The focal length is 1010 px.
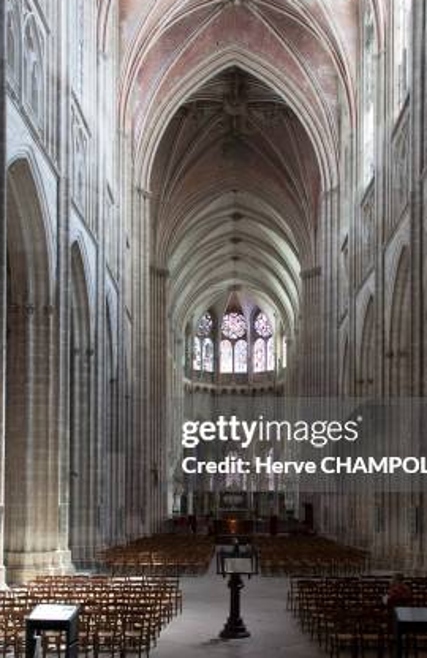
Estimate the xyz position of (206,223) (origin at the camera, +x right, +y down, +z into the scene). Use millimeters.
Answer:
(-474, -6997, 66675)

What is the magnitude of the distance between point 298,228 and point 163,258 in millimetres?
8374

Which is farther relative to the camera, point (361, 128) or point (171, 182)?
point (171, 182)

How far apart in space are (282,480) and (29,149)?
2127 inches

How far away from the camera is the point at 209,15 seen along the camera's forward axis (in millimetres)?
43508

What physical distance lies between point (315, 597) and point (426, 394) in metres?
10.2

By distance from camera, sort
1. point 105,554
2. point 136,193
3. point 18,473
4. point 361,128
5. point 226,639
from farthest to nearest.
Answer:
point 136,193, point 361,128, point 105,554, point 18,473, point 226,639

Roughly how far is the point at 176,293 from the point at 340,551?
42.7 m

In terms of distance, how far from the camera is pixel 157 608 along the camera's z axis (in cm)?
1545

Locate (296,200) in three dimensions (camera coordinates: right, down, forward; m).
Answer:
(4.87, -7.56, 58.59)

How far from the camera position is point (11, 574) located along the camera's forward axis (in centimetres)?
2341

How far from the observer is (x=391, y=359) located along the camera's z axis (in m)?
31.4

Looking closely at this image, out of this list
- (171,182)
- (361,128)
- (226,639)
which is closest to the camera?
(226,639)

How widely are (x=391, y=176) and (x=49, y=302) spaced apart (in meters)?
12.5

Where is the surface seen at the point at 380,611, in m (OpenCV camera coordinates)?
(2.22, 3.75, 13.49)

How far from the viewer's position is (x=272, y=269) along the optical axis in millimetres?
75831

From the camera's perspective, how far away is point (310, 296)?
58572mm

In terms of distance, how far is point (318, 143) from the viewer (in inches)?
1839

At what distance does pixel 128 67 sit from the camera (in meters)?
39.9

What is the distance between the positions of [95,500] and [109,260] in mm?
9267

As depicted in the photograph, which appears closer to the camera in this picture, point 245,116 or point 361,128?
point 361,128

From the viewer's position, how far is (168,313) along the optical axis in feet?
225

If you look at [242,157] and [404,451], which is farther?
[242,157]
